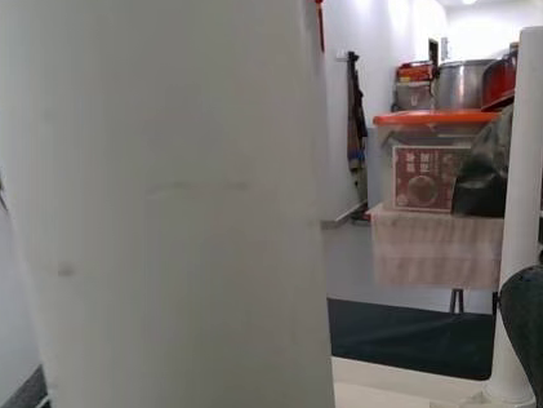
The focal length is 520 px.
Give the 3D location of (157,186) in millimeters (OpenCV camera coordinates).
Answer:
(-13, -2, 62)

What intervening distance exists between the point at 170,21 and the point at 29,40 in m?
0.017

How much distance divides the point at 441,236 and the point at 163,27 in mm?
1419

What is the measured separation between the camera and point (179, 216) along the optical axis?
6.2cm

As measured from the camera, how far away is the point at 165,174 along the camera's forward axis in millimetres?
62

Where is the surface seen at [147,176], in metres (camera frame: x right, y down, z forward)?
(-0.014, -0.003, 0.062)

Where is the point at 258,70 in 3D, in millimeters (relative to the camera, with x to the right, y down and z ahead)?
(-1, -15, 61)

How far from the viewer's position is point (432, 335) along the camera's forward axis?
0.701 meters

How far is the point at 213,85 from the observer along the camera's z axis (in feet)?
0.203

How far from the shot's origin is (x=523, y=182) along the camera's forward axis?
43.1 centimetres

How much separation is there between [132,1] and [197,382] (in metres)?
0.041

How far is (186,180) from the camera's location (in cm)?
6.2

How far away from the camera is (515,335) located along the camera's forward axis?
0.089 metres

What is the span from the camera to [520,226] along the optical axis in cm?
44.0

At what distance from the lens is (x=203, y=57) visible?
2.34 inches

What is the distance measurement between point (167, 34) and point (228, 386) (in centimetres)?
3.9
